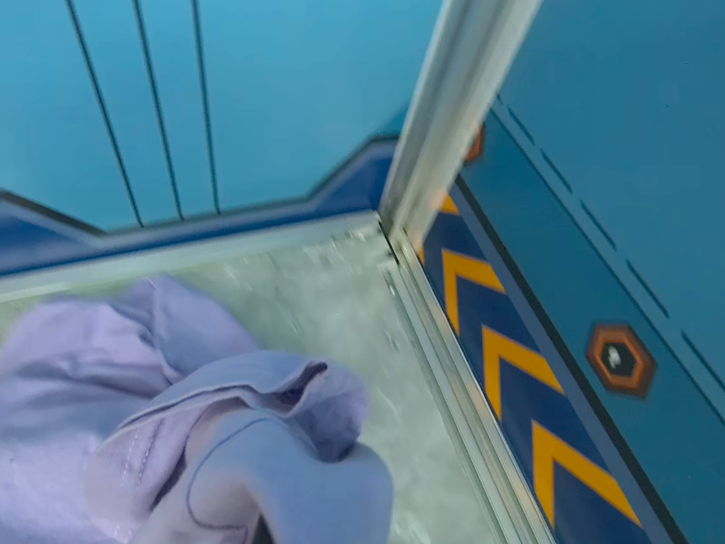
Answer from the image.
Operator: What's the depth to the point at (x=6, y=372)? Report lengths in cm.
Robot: Somewhere near 28.5 centimetres.
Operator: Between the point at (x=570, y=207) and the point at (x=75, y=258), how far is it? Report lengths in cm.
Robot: roughly 41.4 centimetres
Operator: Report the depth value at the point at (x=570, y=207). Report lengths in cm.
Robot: Its depth is about 31.4 centimetres.
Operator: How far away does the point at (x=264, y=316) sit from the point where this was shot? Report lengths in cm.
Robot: The point at (x=264, y=316) sits about 37.7 centimetres away.
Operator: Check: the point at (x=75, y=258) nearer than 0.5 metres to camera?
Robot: yes
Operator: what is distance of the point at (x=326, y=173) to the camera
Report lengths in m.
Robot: Its depth is about 0.425 metres.
